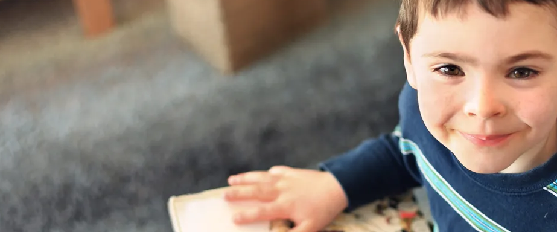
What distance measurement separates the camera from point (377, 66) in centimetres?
138

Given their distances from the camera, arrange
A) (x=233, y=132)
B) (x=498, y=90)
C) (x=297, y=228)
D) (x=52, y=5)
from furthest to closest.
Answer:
1. (x=52, y=5)
2. (x=233, y=132)
3. (x=297, y=228)
4. (x=498, y=90)

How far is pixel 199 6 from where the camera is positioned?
135cm

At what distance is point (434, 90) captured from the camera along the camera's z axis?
0.66m

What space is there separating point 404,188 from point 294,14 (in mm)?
564

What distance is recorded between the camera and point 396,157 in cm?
94

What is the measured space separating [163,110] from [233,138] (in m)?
0.15

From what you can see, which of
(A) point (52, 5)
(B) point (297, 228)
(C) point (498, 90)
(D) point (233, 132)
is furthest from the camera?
(A) point (52, 5)

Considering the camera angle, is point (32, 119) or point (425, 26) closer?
point (425, 26)

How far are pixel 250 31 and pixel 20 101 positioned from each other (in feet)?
1.38

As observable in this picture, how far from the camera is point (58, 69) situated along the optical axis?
145 centimetres

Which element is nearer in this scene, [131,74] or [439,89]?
[439,89]

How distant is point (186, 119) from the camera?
4.33ft

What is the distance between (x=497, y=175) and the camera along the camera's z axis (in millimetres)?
723

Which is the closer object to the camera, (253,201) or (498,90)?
(498,90)

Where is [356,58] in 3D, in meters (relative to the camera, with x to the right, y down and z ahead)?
(0.14, -0.10, 1.41)

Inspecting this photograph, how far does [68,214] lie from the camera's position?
46.1 inches

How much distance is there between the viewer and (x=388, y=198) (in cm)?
98

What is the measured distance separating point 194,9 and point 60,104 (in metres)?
0.28

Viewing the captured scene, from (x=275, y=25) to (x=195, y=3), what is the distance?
156 millimetres

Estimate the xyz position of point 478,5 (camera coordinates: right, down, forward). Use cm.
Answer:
(15, -9, 60)

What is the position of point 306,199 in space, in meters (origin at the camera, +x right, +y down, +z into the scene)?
(0.03, 0.10, 0.93)

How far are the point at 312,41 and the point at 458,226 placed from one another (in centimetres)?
71
